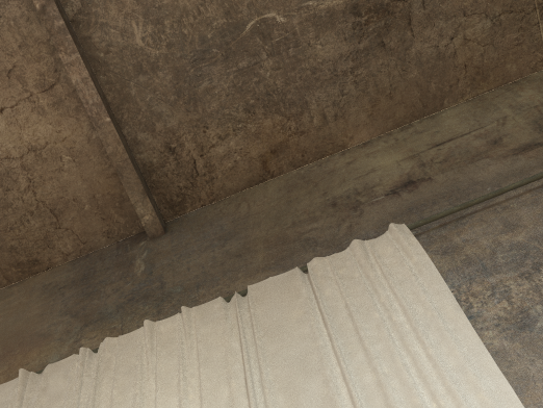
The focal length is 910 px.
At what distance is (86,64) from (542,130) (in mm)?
4684

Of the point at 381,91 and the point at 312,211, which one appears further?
the point at 381,91

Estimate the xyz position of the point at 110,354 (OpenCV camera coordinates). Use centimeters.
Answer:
(-139, 128, 784)

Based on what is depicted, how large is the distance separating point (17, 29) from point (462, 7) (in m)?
4.71

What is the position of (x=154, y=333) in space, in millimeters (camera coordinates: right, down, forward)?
(-1019, 1114, 7912)

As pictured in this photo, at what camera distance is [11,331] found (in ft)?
31.6

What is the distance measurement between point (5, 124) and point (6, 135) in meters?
0.12

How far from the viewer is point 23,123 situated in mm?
10343

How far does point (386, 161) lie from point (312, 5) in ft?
5.95

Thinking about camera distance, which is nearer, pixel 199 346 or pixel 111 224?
pixel 199 346

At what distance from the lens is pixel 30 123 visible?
10.3m

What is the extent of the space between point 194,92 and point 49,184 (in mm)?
1935

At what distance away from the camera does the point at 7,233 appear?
10.7 meters

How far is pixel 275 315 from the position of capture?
7.41 meters

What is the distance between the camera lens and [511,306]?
6534 millimetres

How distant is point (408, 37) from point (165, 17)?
262cm

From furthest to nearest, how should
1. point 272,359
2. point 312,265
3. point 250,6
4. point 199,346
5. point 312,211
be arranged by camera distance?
point 250,6 > point 312,211 > point 312,265 > point 199,346 > point 272,359

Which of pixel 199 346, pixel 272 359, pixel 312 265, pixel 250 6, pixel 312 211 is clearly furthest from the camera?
pixel 250 6

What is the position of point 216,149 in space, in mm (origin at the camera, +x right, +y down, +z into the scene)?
(-613, -594, 10654)

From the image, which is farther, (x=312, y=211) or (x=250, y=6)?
(x=250, y=6)

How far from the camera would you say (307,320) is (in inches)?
281

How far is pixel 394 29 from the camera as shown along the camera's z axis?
34.2 ft

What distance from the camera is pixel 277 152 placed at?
35.2 ft
